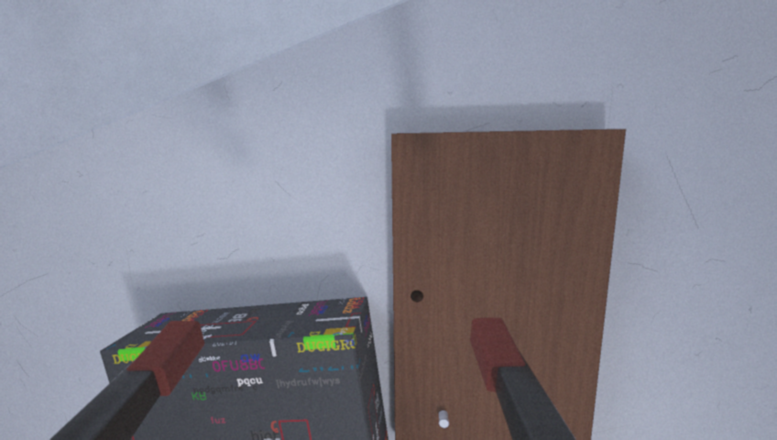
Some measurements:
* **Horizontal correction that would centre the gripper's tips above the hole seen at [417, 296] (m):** 0.030
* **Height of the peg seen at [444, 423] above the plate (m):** 0.006
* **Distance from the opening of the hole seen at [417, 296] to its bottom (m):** 0.012
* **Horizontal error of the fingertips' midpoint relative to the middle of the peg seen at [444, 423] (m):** 0.094
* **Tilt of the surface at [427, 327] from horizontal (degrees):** 0
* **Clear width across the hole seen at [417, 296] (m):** 0.007
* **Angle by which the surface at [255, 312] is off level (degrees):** 90
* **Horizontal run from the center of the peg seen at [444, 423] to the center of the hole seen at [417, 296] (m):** 0.067
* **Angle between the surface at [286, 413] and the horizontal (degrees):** 0
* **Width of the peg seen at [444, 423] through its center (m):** 0.005
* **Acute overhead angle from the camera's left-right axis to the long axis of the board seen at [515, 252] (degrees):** 89
